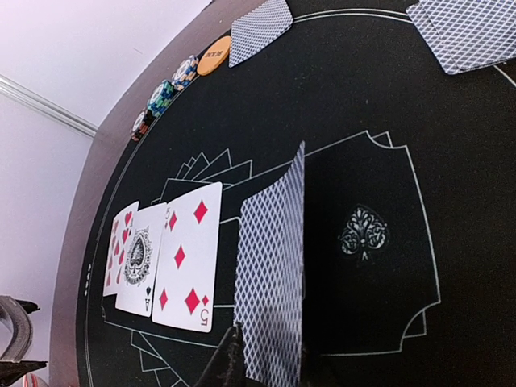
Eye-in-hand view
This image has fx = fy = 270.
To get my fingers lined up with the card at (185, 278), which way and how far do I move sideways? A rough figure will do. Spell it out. Left: two inches
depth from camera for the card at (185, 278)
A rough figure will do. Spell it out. Six inches
